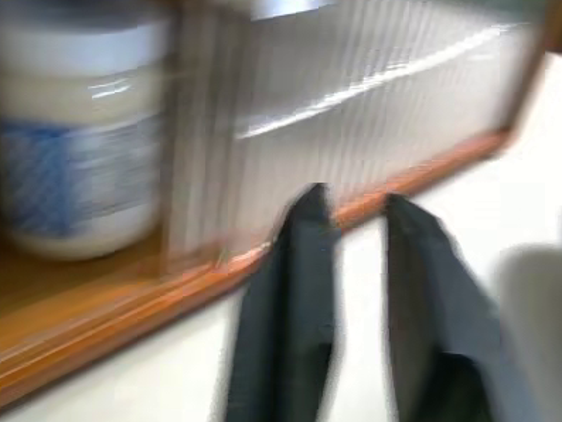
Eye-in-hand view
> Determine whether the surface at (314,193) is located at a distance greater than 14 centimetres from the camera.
no
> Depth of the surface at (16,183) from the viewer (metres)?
The surface at (16,183) sits about 0.224 metres away.
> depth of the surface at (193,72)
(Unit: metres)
Depth: 0.184 metres.
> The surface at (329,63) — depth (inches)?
About 8.7 inches.
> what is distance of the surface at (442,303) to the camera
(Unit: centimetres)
7.7 centimetres.
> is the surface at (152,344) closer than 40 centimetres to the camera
yes
